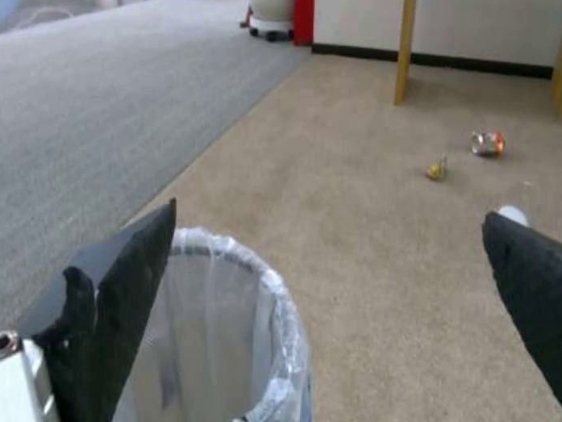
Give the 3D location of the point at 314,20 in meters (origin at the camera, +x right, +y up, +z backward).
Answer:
(0.203, 0.818, -2.261)

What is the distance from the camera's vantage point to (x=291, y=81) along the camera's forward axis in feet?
6.20

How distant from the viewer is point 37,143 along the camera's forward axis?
1.41m

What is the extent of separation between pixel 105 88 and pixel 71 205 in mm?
917

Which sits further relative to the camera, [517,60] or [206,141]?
[517,60]

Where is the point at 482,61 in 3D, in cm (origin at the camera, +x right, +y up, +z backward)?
(106.3, 58.7, -200.8)

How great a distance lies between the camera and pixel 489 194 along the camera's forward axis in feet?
3.46

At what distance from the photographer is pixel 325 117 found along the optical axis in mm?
1528

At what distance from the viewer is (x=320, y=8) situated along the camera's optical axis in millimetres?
2228

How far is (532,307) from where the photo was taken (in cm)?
9.8

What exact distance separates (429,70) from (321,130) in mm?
904

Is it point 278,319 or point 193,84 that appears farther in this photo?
point 193,84

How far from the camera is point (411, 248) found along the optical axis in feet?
2.92

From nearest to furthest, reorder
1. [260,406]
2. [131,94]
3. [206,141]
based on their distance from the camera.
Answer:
[260,406]
[206,141]
[131,94]

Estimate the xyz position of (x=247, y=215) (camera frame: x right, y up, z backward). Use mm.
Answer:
(-82, -10, -1012)

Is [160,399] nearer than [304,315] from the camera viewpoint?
Yes

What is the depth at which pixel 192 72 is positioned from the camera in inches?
81.03

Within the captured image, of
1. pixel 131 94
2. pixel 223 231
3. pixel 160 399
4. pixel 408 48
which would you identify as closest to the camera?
pixel 160 399

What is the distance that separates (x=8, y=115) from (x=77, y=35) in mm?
1359

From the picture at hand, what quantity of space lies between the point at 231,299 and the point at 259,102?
1.31m

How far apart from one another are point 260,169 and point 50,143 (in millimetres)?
772

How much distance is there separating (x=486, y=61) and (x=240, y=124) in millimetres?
1376

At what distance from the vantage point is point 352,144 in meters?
1.34
